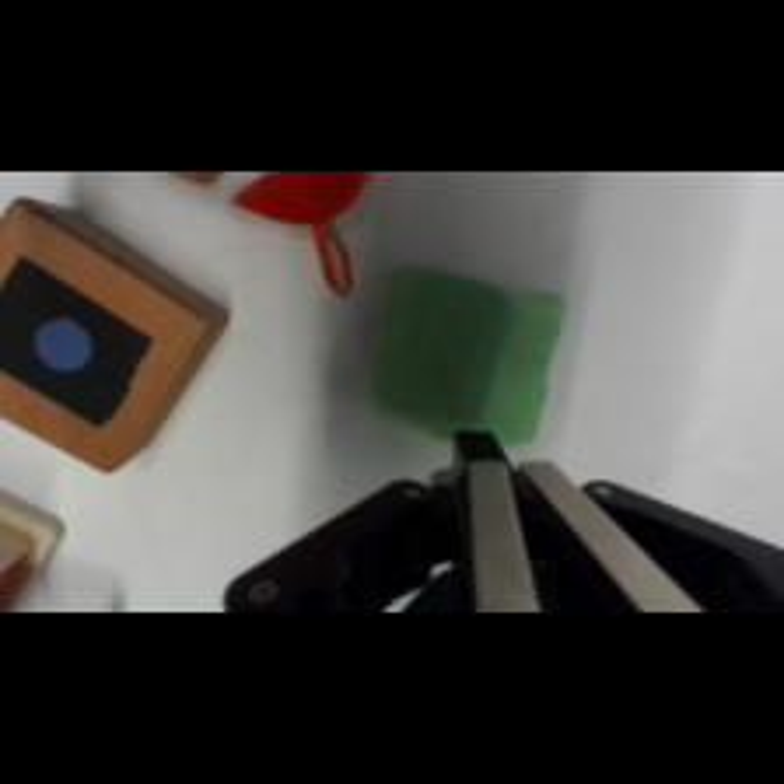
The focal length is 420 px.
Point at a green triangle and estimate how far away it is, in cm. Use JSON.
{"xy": [463, 355], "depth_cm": 19.5}
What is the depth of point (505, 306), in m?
0.191
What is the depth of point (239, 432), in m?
0.235
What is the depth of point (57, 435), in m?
0.191
